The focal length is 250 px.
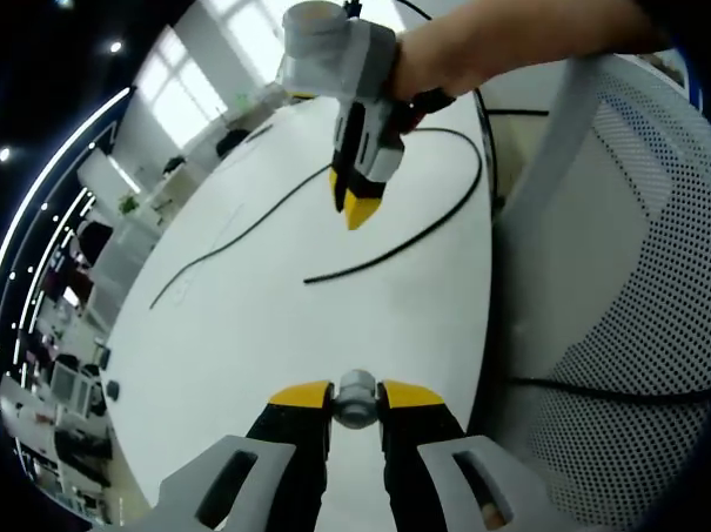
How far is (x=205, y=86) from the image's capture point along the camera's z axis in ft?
6.689

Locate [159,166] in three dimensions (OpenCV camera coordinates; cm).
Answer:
(-374.5, -193.1, 337.3)

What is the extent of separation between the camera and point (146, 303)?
0.553 m

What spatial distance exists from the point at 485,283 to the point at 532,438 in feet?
0.530

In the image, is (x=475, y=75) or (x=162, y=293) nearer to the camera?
(x=475, y=75)

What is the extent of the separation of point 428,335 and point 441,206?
181mm

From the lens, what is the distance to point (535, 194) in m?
0.195

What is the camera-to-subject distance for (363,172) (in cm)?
18.1

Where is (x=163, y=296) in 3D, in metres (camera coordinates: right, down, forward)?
(-0.505, 0.078, 0.511)

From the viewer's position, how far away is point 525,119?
148.1 cm

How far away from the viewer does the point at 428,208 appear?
32.6 centimetres

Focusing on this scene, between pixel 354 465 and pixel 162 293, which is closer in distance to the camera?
pixel 354 465

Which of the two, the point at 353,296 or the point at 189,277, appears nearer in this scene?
the point at 353,296

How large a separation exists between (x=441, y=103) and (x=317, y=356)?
0.272 meters

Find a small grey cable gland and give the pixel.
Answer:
(354, 392)

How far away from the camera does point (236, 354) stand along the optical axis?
0.307 meters

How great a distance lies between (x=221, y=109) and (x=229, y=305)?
317.7cm

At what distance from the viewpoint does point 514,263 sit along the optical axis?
22.4 cm
